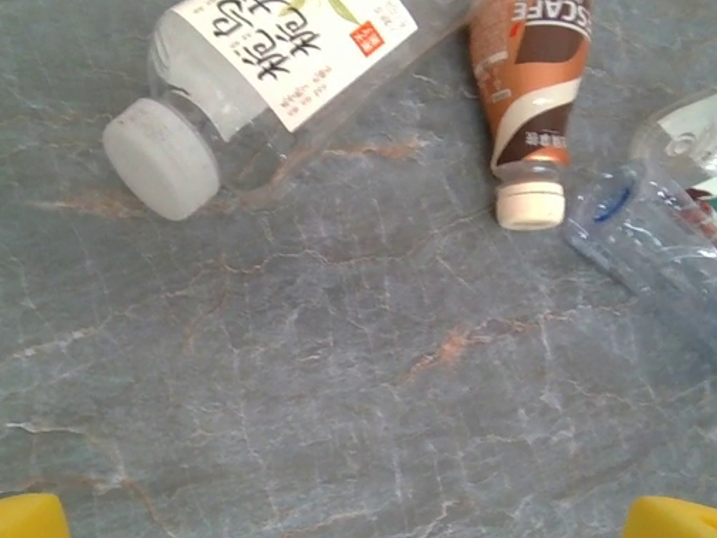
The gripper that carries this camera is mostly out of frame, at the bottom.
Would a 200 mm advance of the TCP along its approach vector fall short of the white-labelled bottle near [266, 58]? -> No.
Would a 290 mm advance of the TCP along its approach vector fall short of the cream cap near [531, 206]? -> No.
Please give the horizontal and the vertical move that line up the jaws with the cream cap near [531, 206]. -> 91 mm to the right, then 1 mm up.
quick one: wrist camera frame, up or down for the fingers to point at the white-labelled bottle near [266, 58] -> Up.
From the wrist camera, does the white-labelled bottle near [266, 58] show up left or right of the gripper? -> Left.
